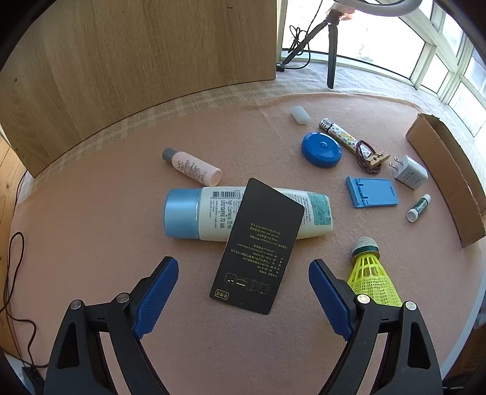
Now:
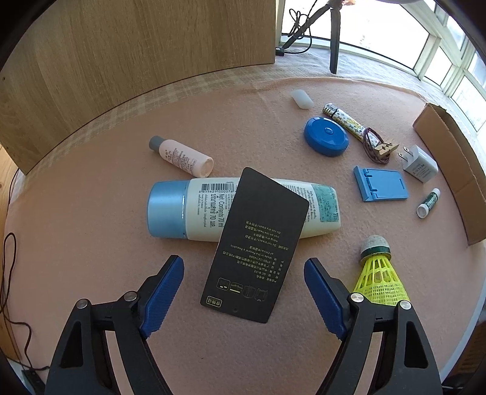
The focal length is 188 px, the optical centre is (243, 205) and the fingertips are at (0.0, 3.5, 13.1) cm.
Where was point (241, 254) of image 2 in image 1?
[246, 252]
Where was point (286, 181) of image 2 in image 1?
[285, 190]
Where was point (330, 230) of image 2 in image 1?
[323, 232]
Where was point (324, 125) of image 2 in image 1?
[319, 139]
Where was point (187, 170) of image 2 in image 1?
[198, 179]
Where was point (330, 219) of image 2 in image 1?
[323, 222]
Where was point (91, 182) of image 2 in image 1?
[105, 187]
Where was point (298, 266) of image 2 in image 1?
[295, 263]
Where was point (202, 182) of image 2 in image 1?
[213, 190]
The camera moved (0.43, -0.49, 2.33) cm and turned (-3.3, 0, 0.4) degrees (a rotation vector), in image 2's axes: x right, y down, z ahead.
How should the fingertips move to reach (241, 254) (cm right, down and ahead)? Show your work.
In image 1: (246, 252)
Lens distortion: small
Without the rotation = (246, 252) rotated by (3.3, 0, -0.4) degrees = (246, 241)
Disparity in y = 241 - 254 = -13 px
Pixels from centre = 241 - 205 = 36 px
Depth = (focal length × move down - pixels from centre × move ahead) / disparity = (188 × (-0.49) - 36 × 2.33) / (-13) = (-92.12 - 83.88) / (-13) = -176 / (-13) = 13.5 cm
Right of the camera = (x - centre x) × depth / focal length = (241 - 243) × 13.5 / 188 = -0.1 cm
Down from the camera = (y - centre y) × depth / focal length = (254 - 205) × 13.5 / 188 = 3.5 cm
Offset = (right, down, depth) - fingertips = (-0.1, 3.5, 13.5) - (0.0, 3.5, 13.1) = (-0.1, 0.0, 0.4) cm
Between the fingers? yes
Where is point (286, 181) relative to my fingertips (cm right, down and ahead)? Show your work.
In image 1: (285, 190)
Lens distortion: small
Without the rotation = (285, 190) rotated by (3.3, 0, -0.4) degrees = (285, 179)
Disparity in y = 179 - 181 = -2 px, too small to triangulate
Depth ≈ 14.7 cm
Right of the camera = (x - centre x) × depth / focal length = (286 - 243) × 14.7 / 188 = 3.4 cm
Down from the camera = (y - centre y) × depth / focal length = (181 - 205) × 14.7 / 188 = -1.9 cm
Offset = (right, down, depth) - fingertips = (3.4, -1.9, 14.7) - (0.0, 3.5, 13.1) = (3.4, -5.4, 1.6) cm
Between the fingers? no
